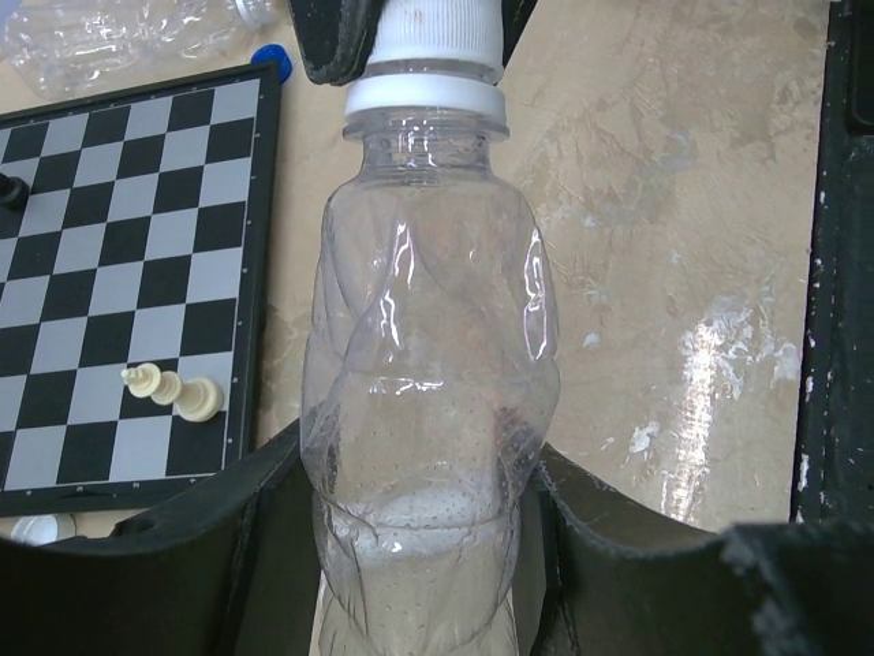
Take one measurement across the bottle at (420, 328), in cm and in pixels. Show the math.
Actual size: about 4.6 cm
Opposite edges: (312, 328), (556, 328)
Apparent size = 556 - 312 = 244 px
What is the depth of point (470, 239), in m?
0.092
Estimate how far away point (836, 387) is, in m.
0.265
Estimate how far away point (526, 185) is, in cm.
34.1
